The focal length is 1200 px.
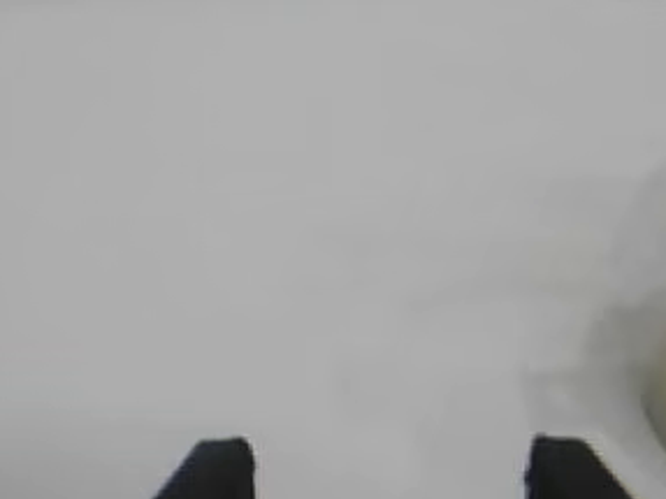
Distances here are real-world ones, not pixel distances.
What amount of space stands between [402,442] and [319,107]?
0.121 metres

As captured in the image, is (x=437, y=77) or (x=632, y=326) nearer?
(x=632, y=326)

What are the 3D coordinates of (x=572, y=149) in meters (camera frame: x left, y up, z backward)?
(-0.070, 0.029, -0.348)

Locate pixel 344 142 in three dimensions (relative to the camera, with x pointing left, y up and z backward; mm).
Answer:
(-3, 30, -336)

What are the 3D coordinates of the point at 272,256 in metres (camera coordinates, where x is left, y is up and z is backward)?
(0.015, -0.002, -0.300)

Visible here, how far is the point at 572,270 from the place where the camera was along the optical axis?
31.0cm

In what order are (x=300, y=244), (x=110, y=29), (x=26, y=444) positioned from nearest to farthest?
(x=26, y=444), (x=300, y=244), (x=110, y=29)

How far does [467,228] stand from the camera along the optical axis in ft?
1.037

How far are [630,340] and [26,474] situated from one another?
0.476ft

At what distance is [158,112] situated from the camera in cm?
33.7

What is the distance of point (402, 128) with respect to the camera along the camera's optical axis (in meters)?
0.345

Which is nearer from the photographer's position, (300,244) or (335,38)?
(300,244)

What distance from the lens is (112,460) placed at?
0.819 feet

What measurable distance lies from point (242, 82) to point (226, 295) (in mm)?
87

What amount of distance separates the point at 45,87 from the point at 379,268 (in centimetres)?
11.1

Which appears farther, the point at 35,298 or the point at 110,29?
the point at 110,29

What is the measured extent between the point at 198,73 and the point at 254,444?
135 millimetres

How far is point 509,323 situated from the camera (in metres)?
0.292

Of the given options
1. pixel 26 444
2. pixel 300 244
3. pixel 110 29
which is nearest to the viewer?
pixel 26 444

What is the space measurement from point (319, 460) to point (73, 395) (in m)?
0.055

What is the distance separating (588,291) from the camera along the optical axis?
0.998 ft

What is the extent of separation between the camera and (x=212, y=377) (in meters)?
0.269

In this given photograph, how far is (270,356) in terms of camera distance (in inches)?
10.86
